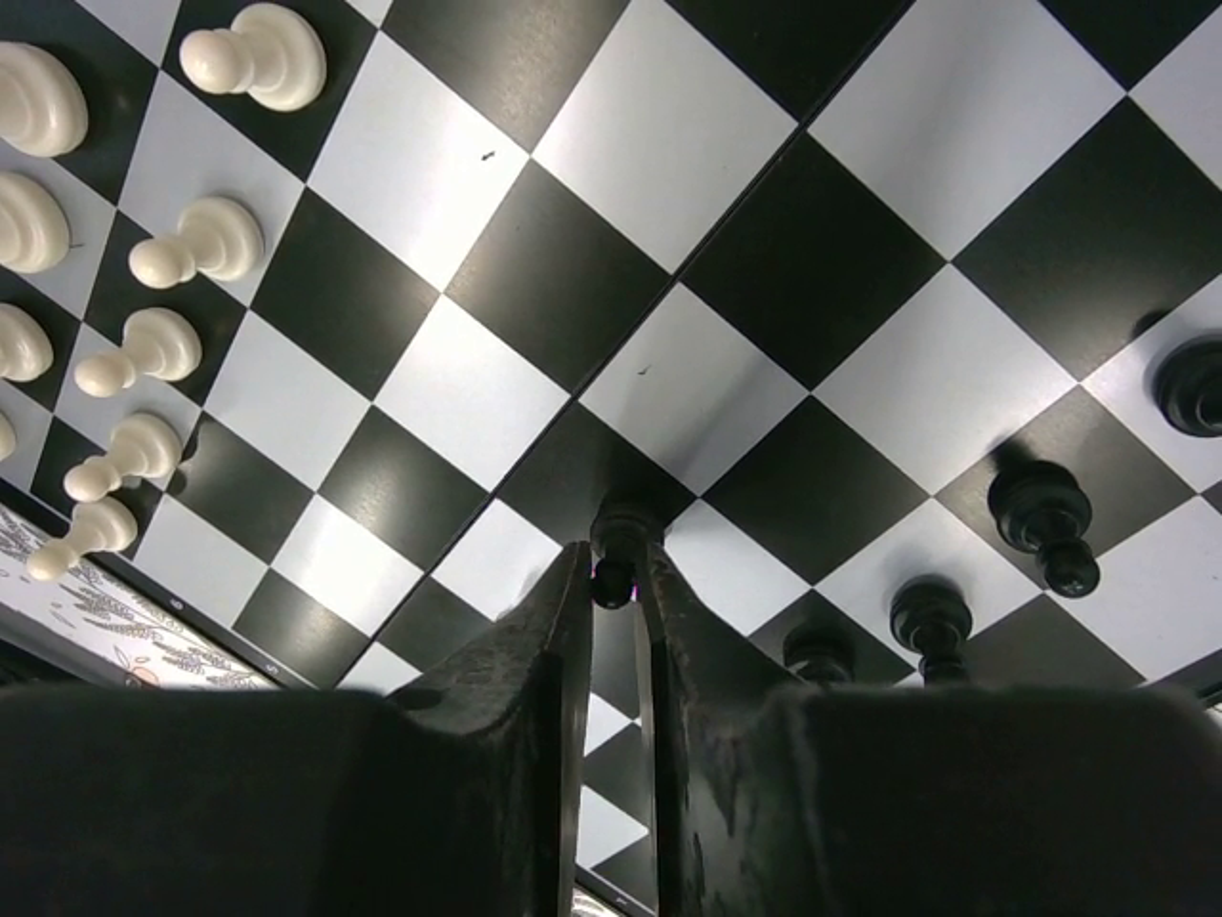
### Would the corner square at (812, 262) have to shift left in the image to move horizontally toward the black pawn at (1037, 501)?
no

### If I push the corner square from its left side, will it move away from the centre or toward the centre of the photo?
away from the centre

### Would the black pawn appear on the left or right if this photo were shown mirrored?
left

